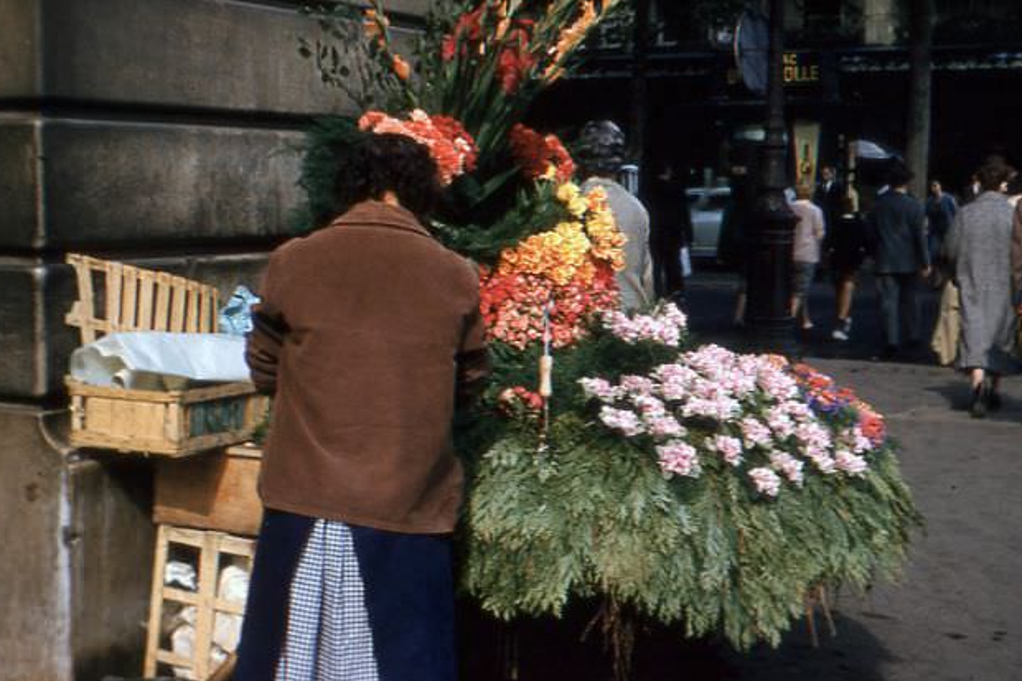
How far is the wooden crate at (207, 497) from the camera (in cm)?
463.3
